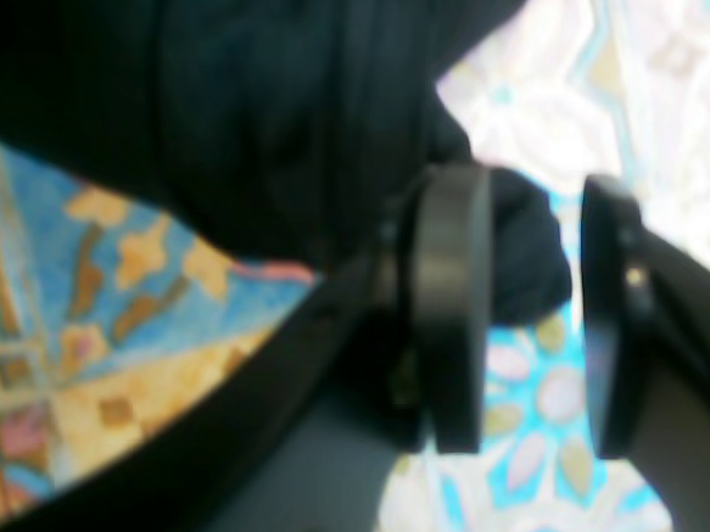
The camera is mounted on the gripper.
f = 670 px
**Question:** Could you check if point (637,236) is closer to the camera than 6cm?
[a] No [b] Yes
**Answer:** [a] No

